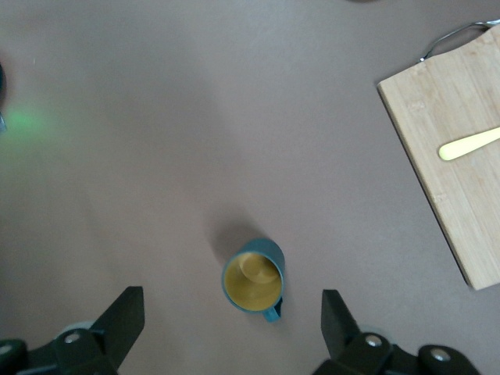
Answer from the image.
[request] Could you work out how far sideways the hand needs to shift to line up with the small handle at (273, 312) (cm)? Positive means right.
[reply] 3.8
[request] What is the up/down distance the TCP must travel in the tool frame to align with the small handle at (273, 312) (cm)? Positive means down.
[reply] 12.0
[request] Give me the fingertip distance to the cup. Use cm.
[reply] 33.0
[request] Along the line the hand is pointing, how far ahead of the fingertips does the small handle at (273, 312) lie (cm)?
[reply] 22.7
